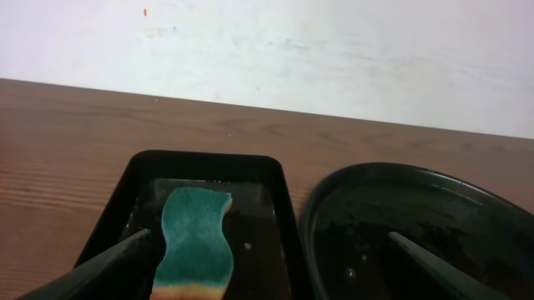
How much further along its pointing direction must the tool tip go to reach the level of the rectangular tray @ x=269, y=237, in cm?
That'd be 15.8cm.
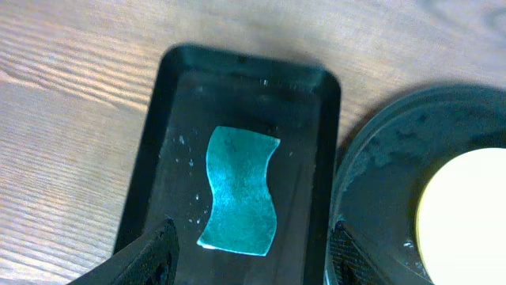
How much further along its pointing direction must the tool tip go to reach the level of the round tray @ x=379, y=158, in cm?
That'd be 18.1cm.
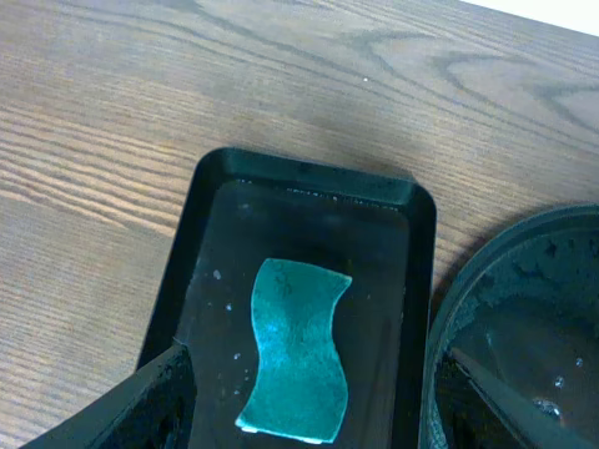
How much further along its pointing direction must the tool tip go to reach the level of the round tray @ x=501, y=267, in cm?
That'd be 21.6cm.
